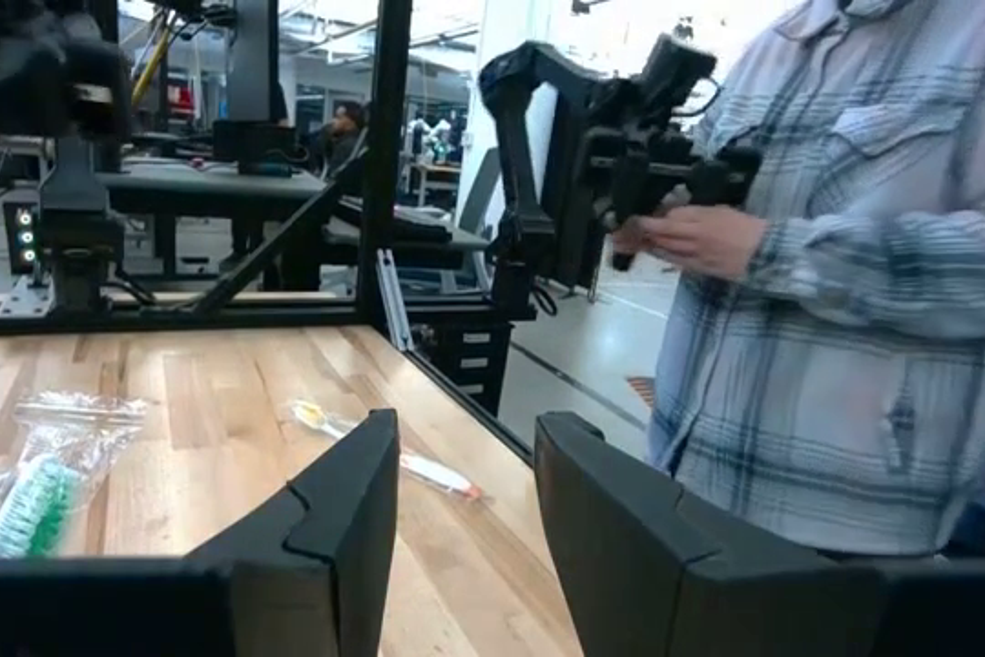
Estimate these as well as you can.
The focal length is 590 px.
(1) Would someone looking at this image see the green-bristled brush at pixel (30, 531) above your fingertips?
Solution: nope
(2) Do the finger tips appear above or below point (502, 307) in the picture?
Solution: below
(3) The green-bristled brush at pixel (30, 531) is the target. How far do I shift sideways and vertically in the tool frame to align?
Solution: left 0.206 meters, down 0.140 meters
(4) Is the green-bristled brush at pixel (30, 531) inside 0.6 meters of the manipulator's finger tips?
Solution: yep
